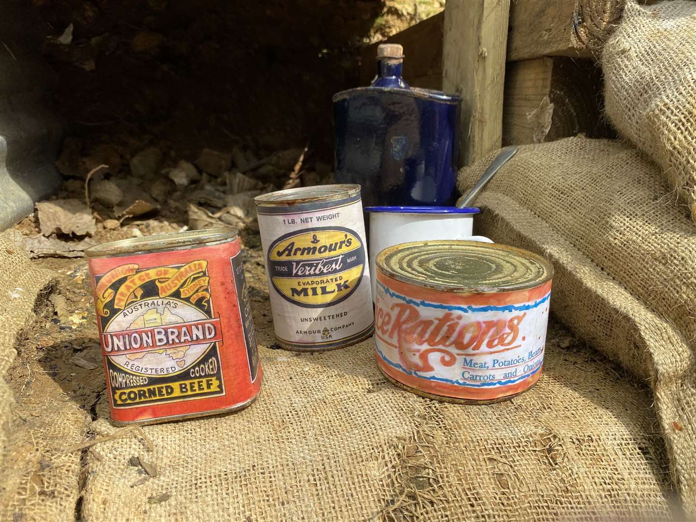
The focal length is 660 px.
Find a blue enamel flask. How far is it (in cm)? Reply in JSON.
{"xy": [397, 138], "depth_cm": 55.8}
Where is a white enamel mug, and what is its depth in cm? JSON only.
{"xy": [417, 227], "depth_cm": 50.3}
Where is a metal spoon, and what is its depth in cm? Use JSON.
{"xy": [487, 175], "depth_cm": 55.1}
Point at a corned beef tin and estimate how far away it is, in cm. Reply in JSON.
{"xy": [175, 326], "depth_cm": 40.1}
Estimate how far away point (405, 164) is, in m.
0.56
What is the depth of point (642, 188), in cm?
44.5
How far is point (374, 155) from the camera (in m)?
0.57
